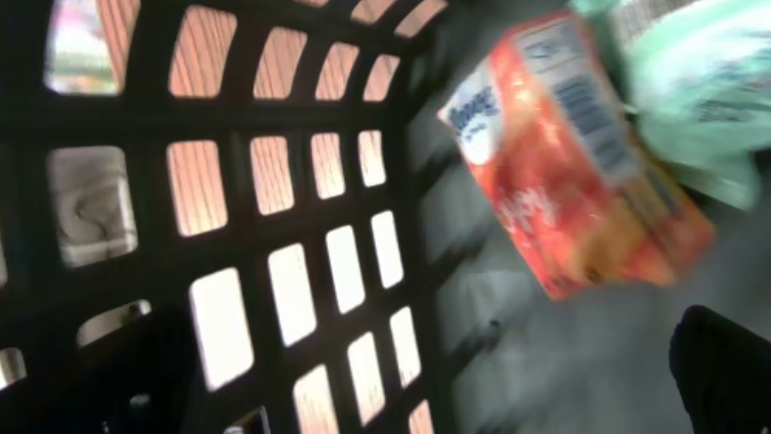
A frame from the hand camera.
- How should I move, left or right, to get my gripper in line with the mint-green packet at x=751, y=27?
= right
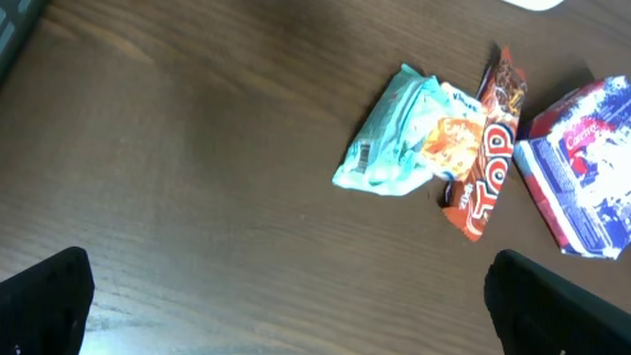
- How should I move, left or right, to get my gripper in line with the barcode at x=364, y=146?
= right
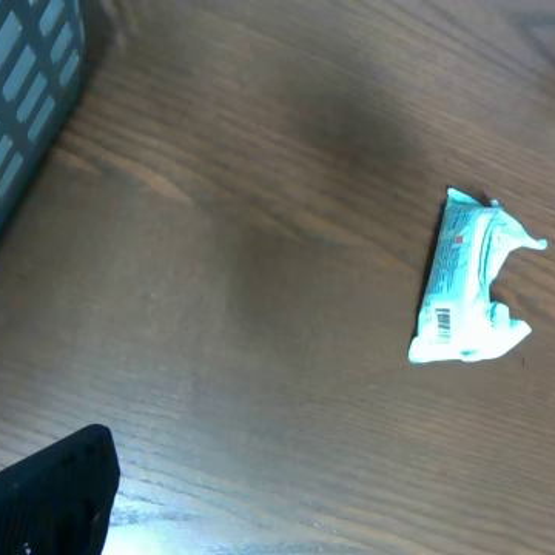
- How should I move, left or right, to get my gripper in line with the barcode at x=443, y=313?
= right
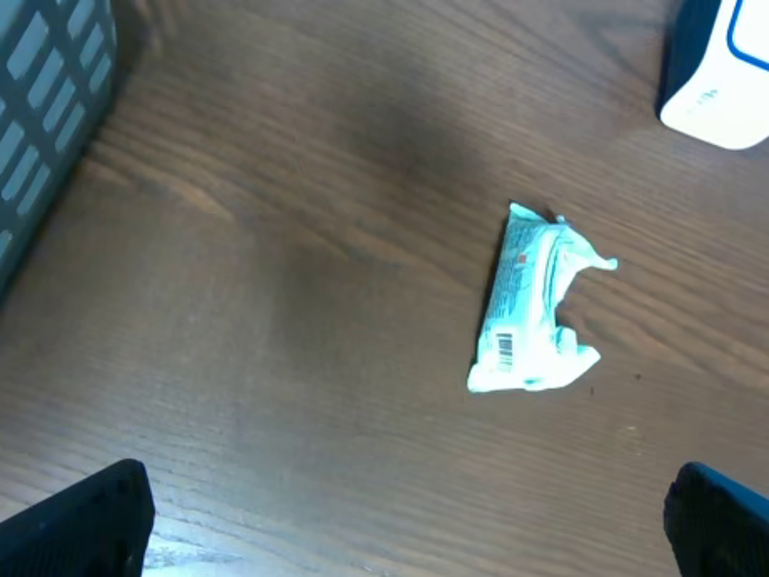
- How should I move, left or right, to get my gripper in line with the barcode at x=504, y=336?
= right
